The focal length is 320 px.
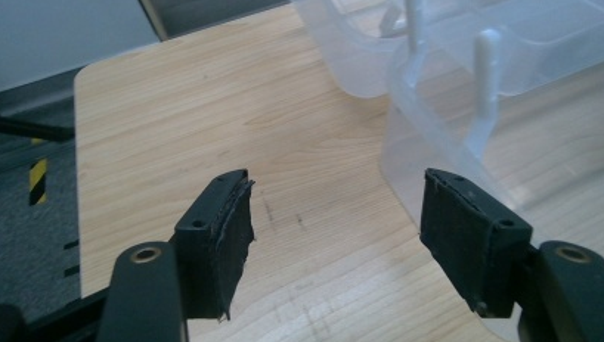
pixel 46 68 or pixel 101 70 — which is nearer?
pixel 101 70

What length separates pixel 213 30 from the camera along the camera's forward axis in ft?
1.346

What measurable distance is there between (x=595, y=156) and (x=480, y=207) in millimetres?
280

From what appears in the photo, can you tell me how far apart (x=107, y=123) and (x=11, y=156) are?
3.643 feet

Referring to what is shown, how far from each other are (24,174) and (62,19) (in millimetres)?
549

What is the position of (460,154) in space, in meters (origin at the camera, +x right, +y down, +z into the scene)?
(0.079, -0.008, 0.159)

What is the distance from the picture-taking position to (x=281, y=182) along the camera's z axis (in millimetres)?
277

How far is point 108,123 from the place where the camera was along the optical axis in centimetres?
33.2

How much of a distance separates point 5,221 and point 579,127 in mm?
1348

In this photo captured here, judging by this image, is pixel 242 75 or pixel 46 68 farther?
pixel 46 68

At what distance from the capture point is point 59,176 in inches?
41.09

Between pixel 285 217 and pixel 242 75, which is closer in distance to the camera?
pixel 285 217

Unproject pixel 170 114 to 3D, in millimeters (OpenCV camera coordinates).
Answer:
(-136, -59, 332)

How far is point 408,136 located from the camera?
0.211 metres

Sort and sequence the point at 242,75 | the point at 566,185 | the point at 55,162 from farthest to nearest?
the point at 55,162, the point at 242,75, the point at 566,185

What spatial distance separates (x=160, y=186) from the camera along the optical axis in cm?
28.4

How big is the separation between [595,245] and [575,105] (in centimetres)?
14.6

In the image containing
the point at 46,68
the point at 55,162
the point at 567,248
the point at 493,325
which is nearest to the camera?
the point at 567,248

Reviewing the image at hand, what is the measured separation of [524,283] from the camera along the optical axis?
68 millimetres

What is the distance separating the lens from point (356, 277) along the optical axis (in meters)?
0.227

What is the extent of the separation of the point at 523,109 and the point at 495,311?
0.969 ft

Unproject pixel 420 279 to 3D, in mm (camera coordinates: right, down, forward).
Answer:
(83, 76, 223)

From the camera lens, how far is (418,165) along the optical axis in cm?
21.3
